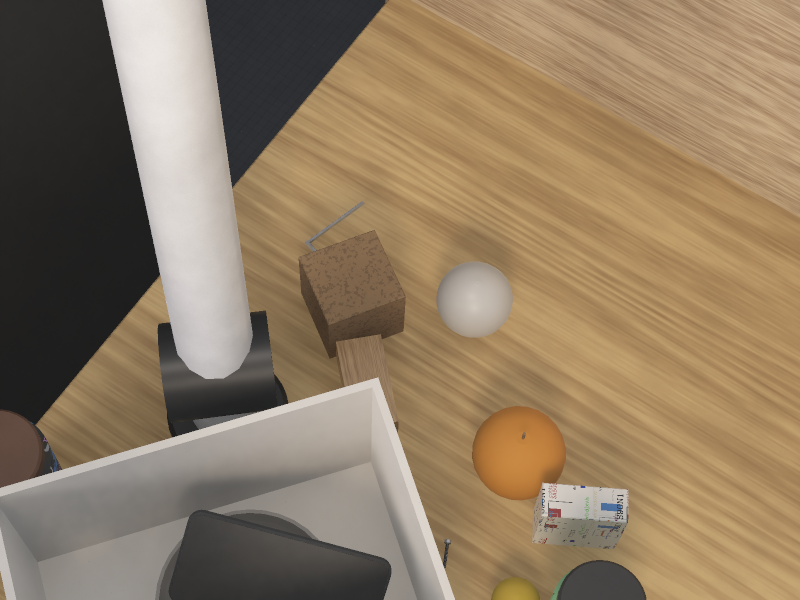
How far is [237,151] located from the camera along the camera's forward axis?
2.27 metres

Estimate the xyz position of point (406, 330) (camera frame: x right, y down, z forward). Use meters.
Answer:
(0.006, 0.027, 1.350)

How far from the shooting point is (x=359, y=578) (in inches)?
45.98

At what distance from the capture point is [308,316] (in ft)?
4.44

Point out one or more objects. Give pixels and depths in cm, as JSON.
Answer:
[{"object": "hex key", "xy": [331, 225], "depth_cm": 138.9}, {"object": "ball", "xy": [474, 299], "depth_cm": 129.4}]

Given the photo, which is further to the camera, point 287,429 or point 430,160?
point 430,160

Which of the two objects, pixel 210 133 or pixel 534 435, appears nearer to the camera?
pixel 210 133

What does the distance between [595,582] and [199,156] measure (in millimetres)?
425

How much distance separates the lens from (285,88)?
2317 millimetres

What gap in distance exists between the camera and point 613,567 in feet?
3.65

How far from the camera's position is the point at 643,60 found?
4.463 ft

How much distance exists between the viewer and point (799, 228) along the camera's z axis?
140.4cm

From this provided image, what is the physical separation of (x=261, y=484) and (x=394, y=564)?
12.8 cm

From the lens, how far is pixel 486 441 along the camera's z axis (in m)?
1.24

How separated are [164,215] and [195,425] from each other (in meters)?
0.31

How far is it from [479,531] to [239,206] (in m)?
0.38

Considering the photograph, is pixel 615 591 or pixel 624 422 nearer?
pixel 615 591

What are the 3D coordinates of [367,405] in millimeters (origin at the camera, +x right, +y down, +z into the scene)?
(-25, 81, 1172)
